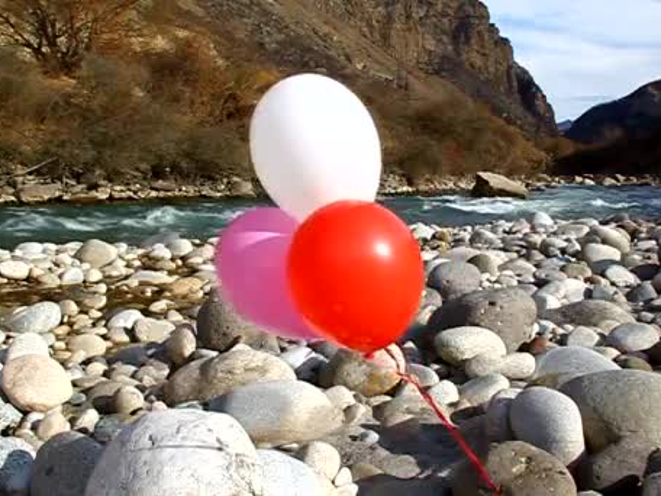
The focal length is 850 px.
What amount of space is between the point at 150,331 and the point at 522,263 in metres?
4.70

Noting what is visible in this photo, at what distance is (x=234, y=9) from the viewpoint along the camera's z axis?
68.2m

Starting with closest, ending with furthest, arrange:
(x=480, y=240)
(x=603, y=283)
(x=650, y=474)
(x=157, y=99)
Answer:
(x=650, y=474) < (x=603, y=283) < (x=480, y=240) < (x=157, y=99)

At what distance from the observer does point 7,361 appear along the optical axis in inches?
203

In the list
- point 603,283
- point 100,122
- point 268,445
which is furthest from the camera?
point 100,122

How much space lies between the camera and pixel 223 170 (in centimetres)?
2672

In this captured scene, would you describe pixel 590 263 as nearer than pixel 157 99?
Yes

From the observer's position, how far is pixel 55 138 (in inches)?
960

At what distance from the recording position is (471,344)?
18.2ft

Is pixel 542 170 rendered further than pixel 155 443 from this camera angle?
Yes

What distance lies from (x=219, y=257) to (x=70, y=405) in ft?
7.87

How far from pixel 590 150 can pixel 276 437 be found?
58.5m

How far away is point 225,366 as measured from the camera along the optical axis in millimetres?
4886

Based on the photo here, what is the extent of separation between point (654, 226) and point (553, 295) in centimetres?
807

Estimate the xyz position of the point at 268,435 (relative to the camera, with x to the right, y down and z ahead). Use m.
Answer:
(-0.30, 0.92, 4.18)

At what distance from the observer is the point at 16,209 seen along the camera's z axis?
62.0 ft

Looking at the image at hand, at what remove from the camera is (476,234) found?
1293cm

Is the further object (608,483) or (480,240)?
(480,240)

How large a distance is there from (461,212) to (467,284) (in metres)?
12.8

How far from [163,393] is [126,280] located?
476cm

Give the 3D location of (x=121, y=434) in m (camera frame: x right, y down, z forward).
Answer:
(-0.76, 0.68, 3.11)

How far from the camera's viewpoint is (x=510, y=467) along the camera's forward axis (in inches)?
130

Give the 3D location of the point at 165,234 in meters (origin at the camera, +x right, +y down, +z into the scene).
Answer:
(-2.57, -0.22, 13.35)
